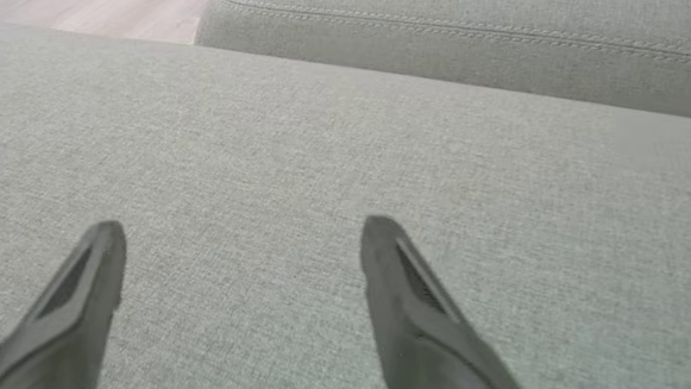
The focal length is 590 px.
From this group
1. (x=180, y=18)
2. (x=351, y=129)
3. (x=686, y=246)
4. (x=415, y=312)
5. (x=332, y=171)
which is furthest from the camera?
(x=180, y=18)

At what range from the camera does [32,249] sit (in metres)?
0.22

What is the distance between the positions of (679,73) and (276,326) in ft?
1.25

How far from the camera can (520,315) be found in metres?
0.20

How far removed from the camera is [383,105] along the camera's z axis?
0.32 m

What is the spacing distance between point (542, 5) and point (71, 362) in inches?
18.60

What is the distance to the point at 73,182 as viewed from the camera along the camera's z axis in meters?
0.25

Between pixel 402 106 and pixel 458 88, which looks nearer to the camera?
pixel 402 106

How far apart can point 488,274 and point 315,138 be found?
0.357 feet

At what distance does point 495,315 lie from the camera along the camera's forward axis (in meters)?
0.20

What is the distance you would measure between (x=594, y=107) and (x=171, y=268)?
0.24 m

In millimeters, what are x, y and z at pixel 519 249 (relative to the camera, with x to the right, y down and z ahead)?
(60, 19, 221)

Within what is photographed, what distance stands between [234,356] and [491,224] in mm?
109

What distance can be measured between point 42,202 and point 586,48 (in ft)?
1.29

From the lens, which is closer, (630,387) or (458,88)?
(630,387)

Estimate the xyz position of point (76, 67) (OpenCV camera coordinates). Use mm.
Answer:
(-174, -83, 356)

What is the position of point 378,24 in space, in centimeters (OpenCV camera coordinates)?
(2.6, -14.1, 49.7)

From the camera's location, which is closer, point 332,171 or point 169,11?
point 332,171

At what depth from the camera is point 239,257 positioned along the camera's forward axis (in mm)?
214

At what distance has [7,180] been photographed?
25.1 cm

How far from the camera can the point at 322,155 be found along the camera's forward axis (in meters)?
0.27

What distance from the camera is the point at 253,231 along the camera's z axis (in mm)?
225

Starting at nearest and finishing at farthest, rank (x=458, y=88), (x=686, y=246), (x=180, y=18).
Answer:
1. (x=686, y=246)
2. (x=458, y=88)
3. (x=180, y=18)
